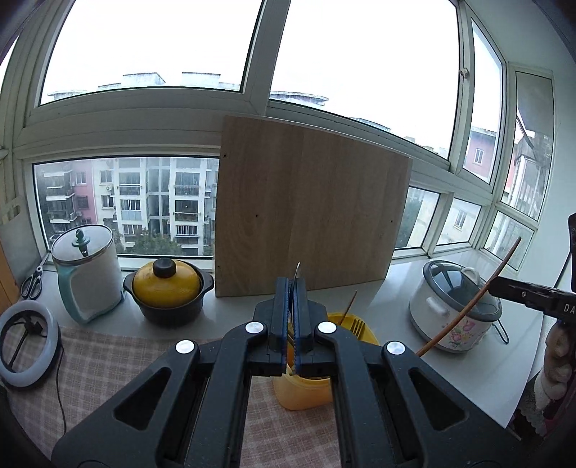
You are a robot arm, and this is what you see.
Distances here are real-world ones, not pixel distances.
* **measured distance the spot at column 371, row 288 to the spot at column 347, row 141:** 44.2 cm
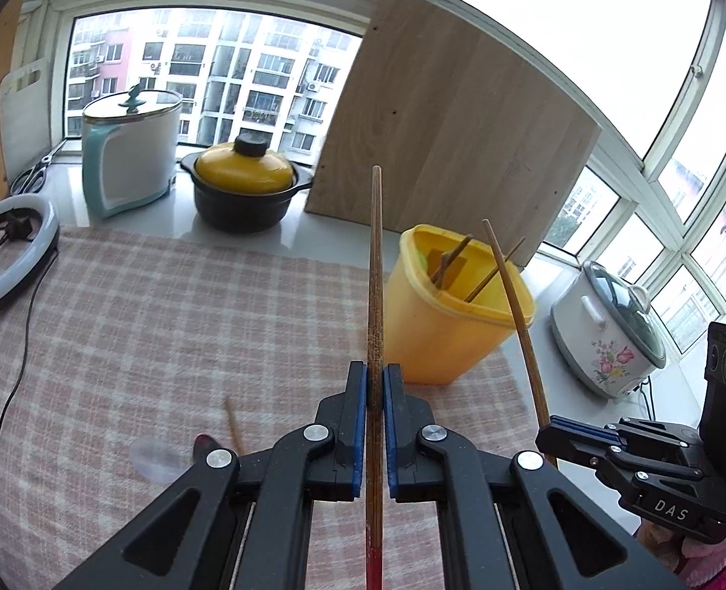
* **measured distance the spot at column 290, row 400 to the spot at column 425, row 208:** 42.3 cm
